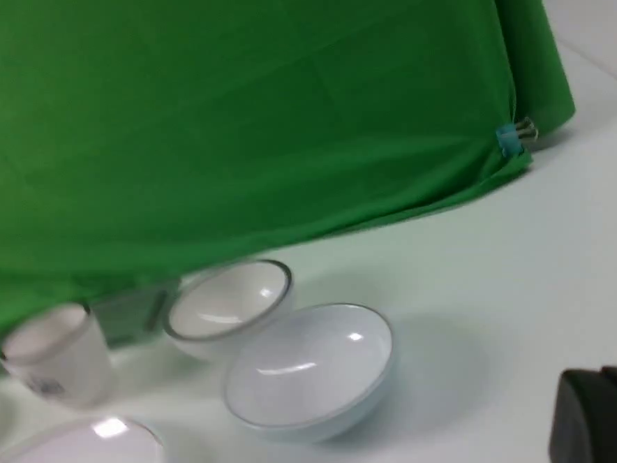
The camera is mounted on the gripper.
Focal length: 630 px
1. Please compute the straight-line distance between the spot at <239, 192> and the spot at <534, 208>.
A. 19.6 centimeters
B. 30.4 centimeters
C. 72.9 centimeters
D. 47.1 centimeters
B
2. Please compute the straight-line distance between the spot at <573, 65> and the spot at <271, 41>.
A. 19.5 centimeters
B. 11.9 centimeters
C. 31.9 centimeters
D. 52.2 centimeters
D
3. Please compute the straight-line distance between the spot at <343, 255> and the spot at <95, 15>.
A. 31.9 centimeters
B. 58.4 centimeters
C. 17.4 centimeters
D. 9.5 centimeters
A
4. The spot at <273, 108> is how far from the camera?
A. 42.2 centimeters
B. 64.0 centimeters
B
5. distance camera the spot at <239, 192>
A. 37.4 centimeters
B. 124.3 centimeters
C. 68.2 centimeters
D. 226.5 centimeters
C
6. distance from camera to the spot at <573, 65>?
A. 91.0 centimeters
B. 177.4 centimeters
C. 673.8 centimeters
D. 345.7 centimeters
A
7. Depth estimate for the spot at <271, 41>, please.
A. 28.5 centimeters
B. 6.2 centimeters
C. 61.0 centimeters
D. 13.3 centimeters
C
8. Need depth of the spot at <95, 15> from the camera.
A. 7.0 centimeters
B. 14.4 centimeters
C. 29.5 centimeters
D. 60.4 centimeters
D
